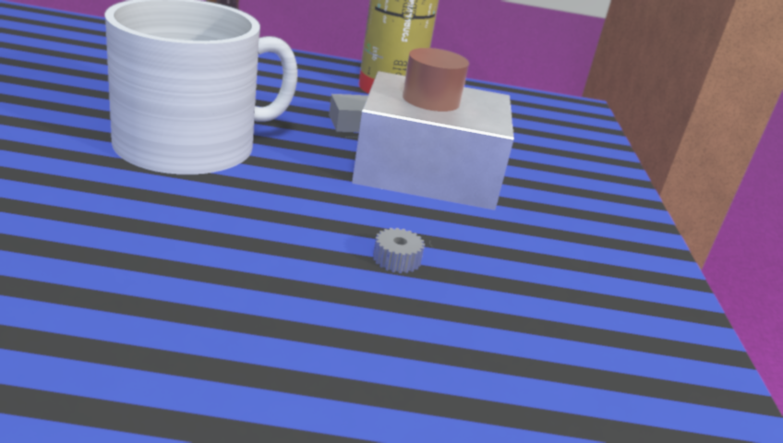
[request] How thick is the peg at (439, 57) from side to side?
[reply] 0.041 meters.
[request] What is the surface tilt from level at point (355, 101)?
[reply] 0 degrees.
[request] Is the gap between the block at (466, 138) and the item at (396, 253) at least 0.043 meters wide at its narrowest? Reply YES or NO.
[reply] YES.
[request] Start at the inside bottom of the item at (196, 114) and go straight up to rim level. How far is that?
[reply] 0.079 meters.
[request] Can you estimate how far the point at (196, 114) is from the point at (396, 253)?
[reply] 0.157 meters.
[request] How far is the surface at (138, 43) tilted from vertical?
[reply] 0 degrees.
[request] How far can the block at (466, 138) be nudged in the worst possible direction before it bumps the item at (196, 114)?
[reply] 0.053 meters.
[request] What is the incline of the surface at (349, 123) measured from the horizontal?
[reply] 90 degrees.
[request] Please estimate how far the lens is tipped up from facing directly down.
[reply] 60 degrees.
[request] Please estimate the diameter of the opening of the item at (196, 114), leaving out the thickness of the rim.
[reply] 0.085 meters.
